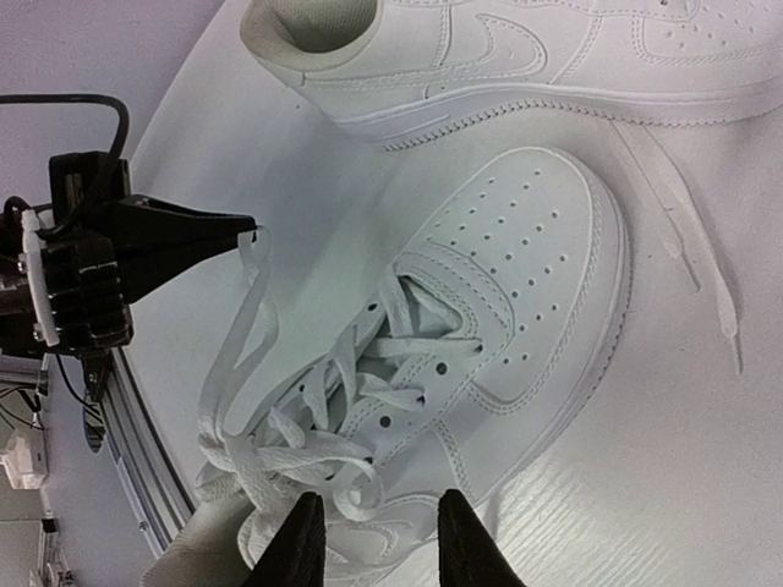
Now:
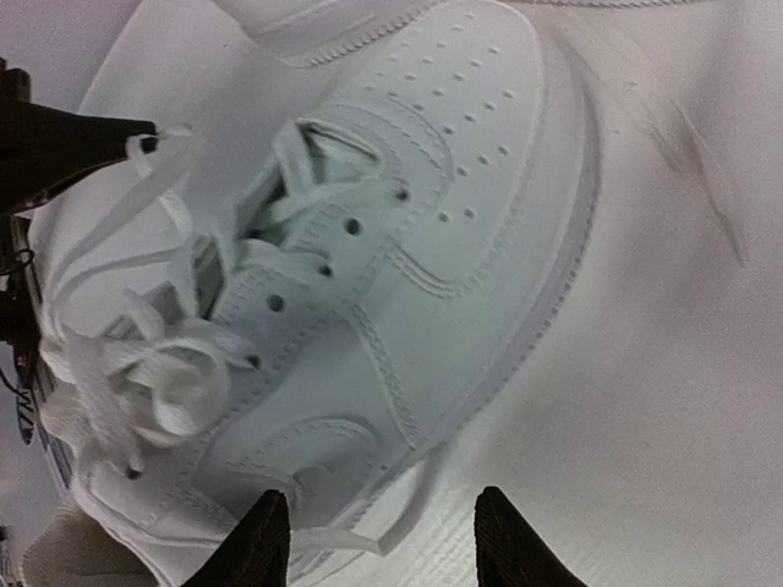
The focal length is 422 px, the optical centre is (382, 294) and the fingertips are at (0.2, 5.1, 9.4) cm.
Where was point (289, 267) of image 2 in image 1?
[396, 399]
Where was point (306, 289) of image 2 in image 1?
[406, 412]
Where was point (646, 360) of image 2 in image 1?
[647, 445]
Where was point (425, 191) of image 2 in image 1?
[494, 344]
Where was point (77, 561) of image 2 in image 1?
[189, 581]
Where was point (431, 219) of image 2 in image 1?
[497, 362]
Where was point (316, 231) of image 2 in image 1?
[415, 372]
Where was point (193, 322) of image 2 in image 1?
[325, 434]
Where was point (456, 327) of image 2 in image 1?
[508, 432]
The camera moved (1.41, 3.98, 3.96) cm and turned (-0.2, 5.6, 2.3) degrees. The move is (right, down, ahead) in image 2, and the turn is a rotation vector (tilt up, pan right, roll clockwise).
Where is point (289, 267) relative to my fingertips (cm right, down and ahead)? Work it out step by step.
In image 1: (396, 399)
Lens distortion: small
Corrected for the turn = (396, 399) rotated by (0.2, -5.6, -2.3) degrees = (359, 398)
Parallax in y = 398 - 267 = 131 px
Pixels from centre = 398 - 294 = 104 px
Depth = (focal length * move down - pixels from centre * move ahead) / parallax = (422 * 3.98 - 104 * 3.96) / 131 = (1679.56 - 411.84) / 131 = 1267.72 / 131 = 9.7 cm
Right of the camera = (x - centre x) * depth / focal length = (289 - 382) * 9.7 / 422 = -2.1 cm
Down from the camera = (y - centre y) * depth / focal length = (267 - 294) * 9.7 / 422 = -0.6 cm
Offset = (right, down, depth) - fingertips = (-2.1, -0.6, 9.7) - (0.2, 5.1, 9.4) = (-2.3, -5.7, 0.3) cm
Between the fingers? no
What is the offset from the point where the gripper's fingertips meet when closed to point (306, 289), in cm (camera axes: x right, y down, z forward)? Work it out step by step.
In image 1: (406, 412)
Lens distortion: small
Corrected for the turn = (406, 412) rotated by (0.2, -5.6, -2.3) degrees = (369, 410)
Parallax in y = 410 - 289 = 121 px
Pixels from centre = 410 - 294 = 116 px
Depth = (focal length * move down - pixels from centre * move ahead) / parallax = (422 * 3.98 - 116 * 3.96) / 121 = (1679.56 - 459.36) / 121 = 1220.2 / 121 = 10.1 cm
Right of the camera = (x - centre x) * depth / focal length = (306 - 382) * 10.1 / 422 = -1.8 cm
Down from the camera = (y - centre y) * depth / focal length = (289 - 294) * 10.1 / 422 = -0.1 cm
Offset = (right, down, depth) - fingertips = (-1.8, -0.1, 10.1) - (0.2, 5.1, 9.4) = (-2.0, -5.2, 0.7) cm
Between the fingers? no
